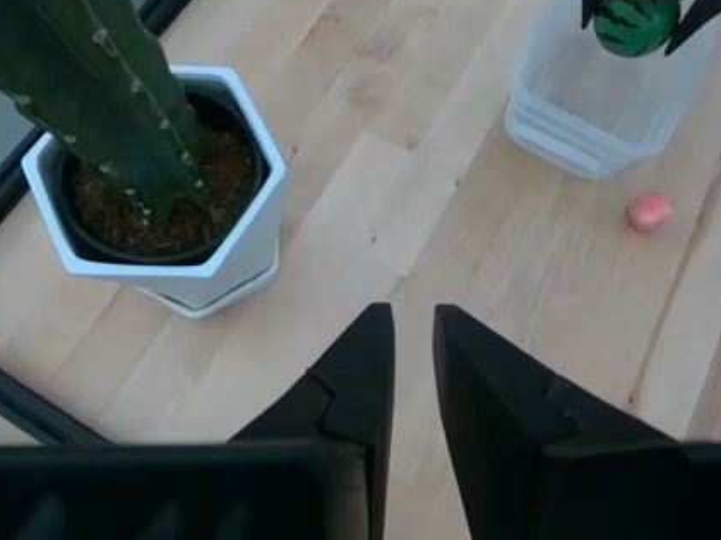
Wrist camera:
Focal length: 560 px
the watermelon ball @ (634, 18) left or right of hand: Right.
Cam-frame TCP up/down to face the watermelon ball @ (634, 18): Up.
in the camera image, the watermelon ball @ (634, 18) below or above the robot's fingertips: Above.
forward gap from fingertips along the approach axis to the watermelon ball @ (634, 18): 33.3 cm.
